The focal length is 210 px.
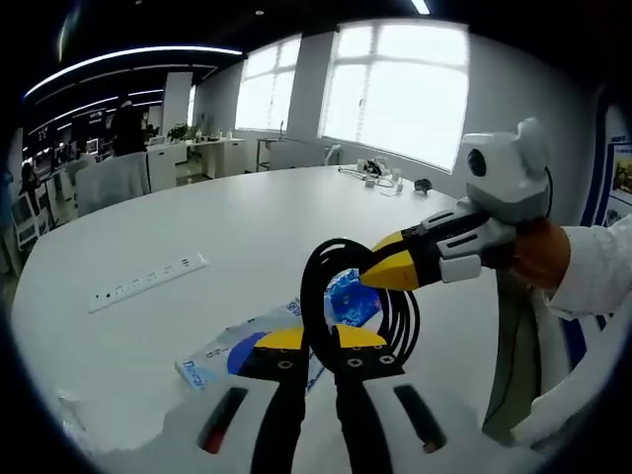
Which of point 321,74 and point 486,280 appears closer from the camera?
point 486,280

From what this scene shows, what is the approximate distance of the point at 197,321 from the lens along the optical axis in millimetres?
259

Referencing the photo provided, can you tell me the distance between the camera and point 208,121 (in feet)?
14.940

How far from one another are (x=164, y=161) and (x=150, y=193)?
1.546 ft

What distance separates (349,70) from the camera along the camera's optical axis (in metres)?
2.001

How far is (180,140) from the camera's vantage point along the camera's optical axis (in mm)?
2502

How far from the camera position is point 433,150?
1771mm

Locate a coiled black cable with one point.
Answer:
(342,296)

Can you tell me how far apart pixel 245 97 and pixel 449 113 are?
3.762m

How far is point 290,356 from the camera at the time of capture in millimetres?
73

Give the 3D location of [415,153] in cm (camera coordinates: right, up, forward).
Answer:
(97.9, 84.5, 190.9)

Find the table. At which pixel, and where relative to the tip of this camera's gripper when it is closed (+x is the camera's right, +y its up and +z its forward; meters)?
[247,228], offset (-0.195, 0.065, 0.404)

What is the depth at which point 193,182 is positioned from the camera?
3.268 meters

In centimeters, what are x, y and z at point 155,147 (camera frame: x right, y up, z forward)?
(-246.3, 128.3, 214.1)

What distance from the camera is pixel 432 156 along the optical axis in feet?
5.904

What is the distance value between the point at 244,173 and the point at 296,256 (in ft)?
11.000

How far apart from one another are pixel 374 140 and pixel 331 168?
105.9cm

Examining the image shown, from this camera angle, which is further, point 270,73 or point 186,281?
point 270,73

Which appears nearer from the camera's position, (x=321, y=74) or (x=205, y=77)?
(x=321, y=74)
